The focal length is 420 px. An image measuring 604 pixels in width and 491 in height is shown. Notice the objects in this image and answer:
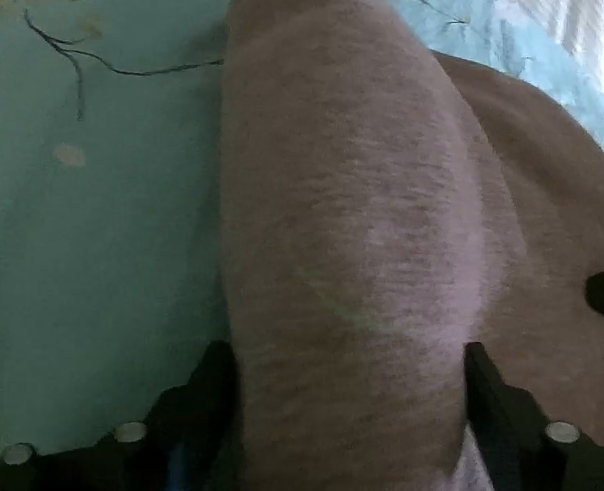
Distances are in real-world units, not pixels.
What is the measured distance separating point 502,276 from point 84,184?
15.2 cm

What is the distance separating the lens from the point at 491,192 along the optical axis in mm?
156

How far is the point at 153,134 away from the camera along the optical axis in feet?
0.466

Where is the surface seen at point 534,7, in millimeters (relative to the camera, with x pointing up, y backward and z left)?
(284, -383, -268)

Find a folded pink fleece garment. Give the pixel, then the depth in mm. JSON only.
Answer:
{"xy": [353, 192], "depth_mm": 104}

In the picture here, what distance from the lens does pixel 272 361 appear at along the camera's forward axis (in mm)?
95

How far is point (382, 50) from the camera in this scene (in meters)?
0.125

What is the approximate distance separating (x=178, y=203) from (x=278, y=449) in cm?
8.3

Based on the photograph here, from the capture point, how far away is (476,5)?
380mm

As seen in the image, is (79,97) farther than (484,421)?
Yes

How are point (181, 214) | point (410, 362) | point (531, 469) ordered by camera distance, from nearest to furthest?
point (531, 469) < point (410, 362) < point (181, 214)

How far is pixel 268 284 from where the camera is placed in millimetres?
101

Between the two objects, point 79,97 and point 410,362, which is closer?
point 410,362

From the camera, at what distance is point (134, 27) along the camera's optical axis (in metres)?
0.161

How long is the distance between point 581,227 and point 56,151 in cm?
22.5

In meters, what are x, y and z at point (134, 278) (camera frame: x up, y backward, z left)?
(-0.010, -0.116, 0.049)

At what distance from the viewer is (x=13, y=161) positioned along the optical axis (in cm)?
11.2

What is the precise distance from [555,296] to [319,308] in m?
0.118
